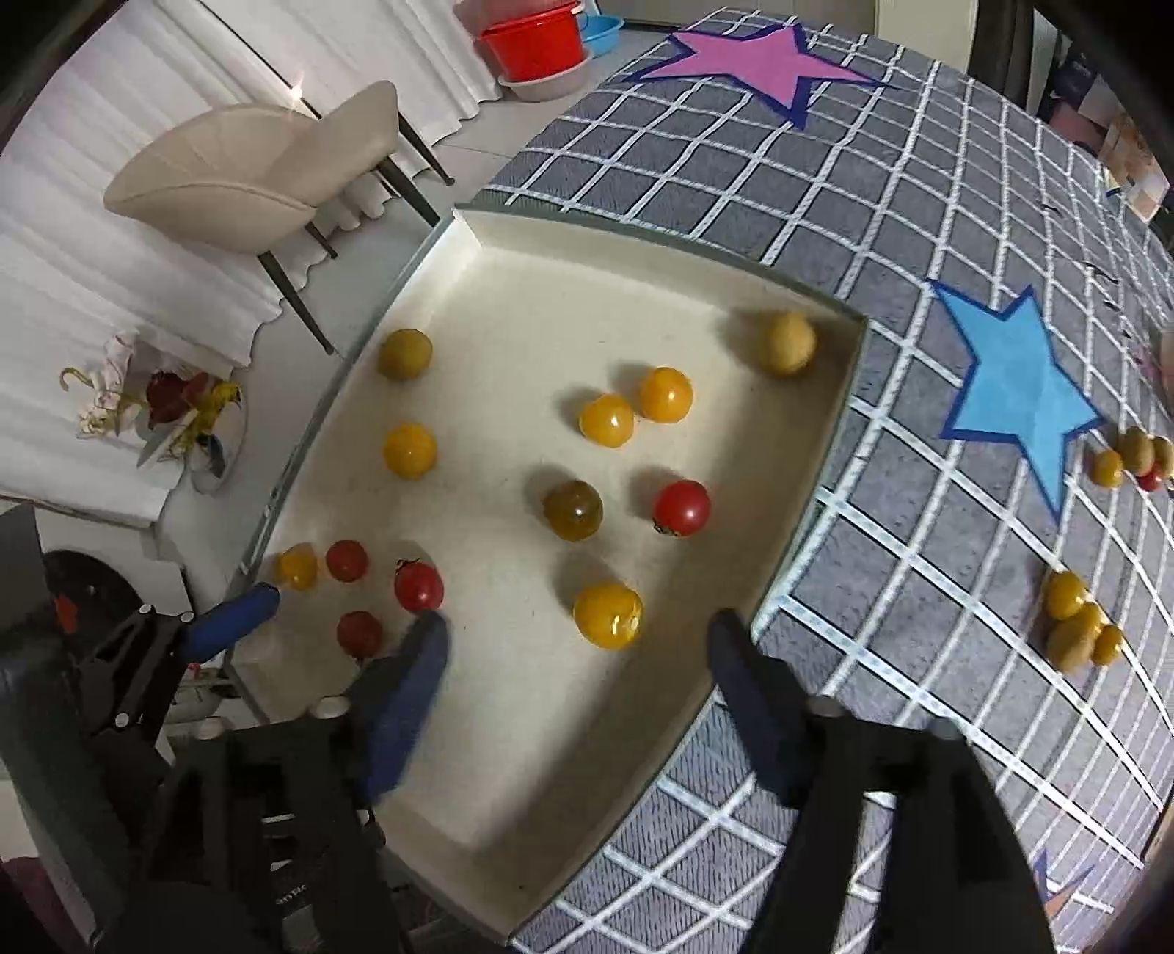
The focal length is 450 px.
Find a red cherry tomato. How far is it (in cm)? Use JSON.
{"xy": [682, 505], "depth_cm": 15.3}
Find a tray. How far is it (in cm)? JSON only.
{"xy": [548, 733], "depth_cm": 16.6}
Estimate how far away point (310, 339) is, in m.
1.10
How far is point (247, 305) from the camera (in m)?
1.08
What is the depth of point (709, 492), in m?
0.17
